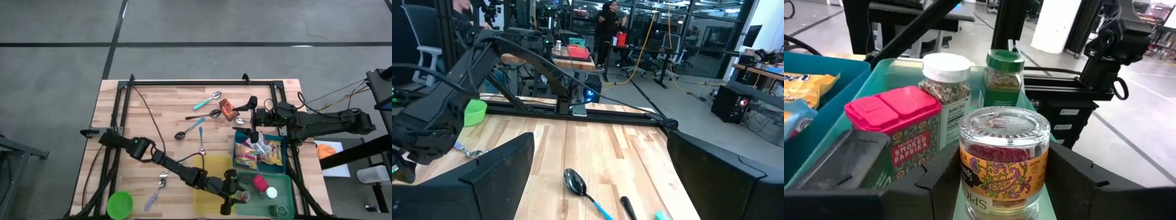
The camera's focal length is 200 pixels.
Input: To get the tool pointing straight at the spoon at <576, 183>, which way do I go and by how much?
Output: 3.3 centimetres to the left and 24.0 centimetres down.
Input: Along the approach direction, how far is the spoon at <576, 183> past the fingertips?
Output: 24.5 centimetres.
